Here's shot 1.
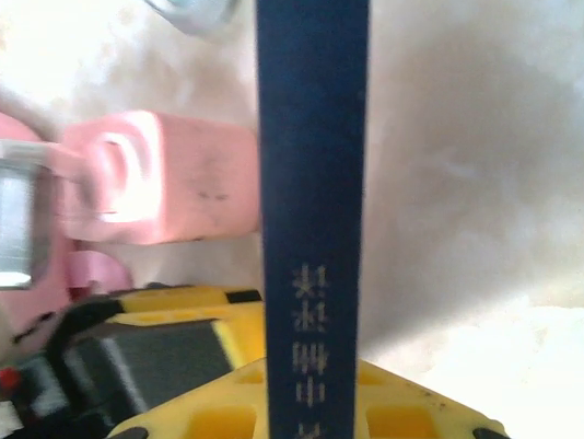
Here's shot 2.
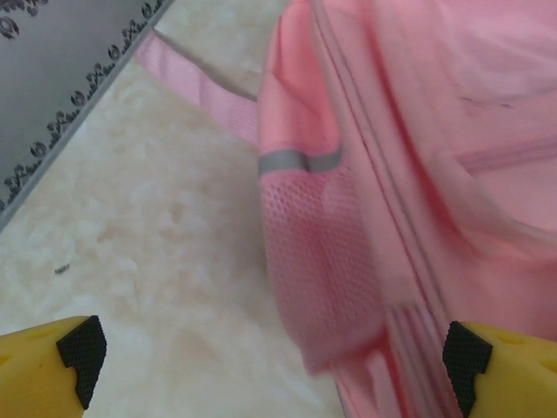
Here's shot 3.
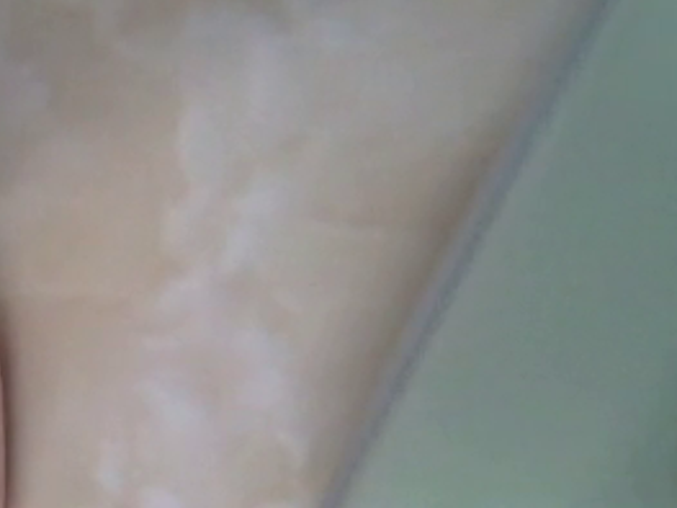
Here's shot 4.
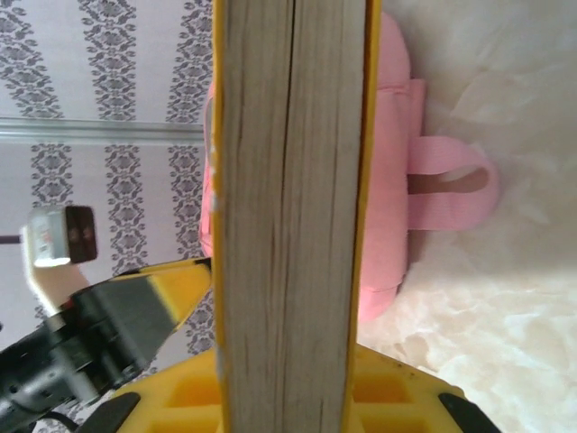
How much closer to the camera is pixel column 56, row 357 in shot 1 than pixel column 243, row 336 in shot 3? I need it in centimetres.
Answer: 3.5
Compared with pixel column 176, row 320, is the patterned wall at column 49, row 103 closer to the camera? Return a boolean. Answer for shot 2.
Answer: false
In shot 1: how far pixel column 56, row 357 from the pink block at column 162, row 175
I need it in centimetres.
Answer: 7.1
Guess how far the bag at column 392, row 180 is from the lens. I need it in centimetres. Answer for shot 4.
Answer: 22.5
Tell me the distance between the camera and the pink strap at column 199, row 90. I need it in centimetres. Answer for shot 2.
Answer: 25.9
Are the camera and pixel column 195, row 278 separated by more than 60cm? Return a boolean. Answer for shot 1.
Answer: false
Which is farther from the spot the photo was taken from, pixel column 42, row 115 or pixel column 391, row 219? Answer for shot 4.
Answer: pixel column 42, row 115
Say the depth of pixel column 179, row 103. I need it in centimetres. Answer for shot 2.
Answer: 25.7
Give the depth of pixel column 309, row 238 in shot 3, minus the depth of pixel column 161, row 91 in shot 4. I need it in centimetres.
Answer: -50.3
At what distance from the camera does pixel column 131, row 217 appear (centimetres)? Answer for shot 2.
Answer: 22.6
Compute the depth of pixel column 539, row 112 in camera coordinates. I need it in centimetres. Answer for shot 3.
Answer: 16.4
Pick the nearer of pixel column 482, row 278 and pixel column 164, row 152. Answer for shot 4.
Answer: pixel column 482, row 278
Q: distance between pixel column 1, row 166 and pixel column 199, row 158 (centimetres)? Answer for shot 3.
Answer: 4.0
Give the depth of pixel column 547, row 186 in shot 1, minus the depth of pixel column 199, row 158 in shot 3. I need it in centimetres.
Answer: -3.6
